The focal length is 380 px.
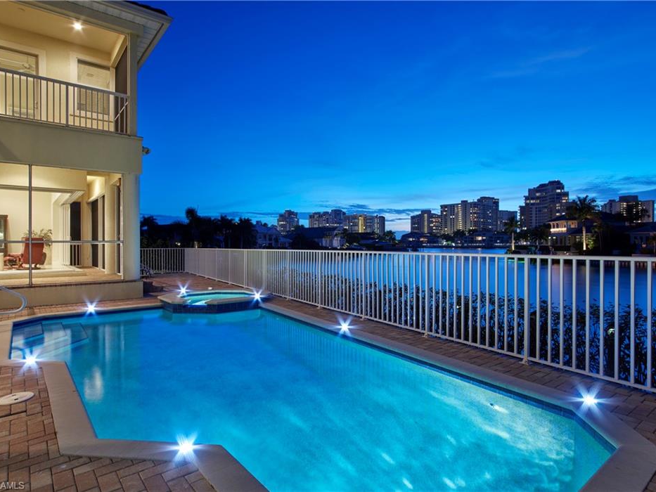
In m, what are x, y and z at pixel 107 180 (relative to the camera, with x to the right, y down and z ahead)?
(-6.18, -1.85, 10.89)

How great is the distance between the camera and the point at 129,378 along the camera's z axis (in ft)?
14.4

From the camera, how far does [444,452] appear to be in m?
2.80

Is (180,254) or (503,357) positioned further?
(180,254)

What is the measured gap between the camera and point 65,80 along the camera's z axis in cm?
1023

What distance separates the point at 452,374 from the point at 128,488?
302 cm

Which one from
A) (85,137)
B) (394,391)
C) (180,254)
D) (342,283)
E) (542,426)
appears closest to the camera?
(542,426)

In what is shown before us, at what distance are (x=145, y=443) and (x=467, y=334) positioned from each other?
13.1ft

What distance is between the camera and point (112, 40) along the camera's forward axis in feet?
32.6

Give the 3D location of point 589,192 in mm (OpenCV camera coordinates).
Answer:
(52051, -10692, 75333)

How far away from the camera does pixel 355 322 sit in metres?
6.15

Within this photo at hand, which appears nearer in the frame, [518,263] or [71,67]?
[518,263]

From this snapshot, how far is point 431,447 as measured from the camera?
2877 mm

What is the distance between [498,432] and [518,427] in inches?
6.7

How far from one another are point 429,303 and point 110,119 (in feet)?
32.0

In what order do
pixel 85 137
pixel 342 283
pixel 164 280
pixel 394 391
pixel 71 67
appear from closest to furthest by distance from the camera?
pixel 394 391
pixel 342 283
pixel 85 137
pixel 71 67
pixel 164 280

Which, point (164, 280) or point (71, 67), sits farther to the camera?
point (164, 280)

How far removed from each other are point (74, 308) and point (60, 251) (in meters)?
7.27

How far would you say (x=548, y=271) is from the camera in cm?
371

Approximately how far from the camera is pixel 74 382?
384cm

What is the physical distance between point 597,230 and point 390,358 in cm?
5442

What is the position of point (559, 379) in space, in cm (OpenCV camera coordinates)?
(217, 125, 356)

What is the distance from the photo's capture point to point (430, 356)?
4277 mm
